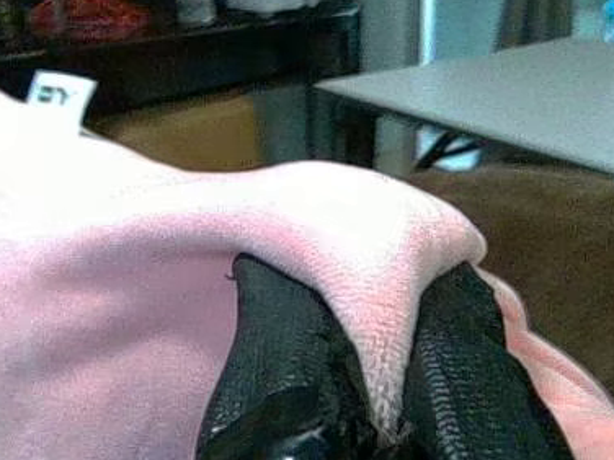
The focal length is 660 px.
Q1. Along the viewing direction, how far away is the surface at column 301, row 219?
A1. 8.0 centimetres.

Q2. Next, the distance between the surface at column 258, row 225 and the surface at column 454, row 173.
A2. 63.1 centimetres.

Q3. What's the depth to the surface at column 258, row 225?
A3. 8.4 centimetres.

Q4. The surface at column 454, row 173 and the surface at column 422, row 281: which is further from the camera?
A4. The surface at column 454, row 173.

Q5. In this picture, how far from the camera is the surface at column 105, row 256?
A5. 11.2 centimetres.

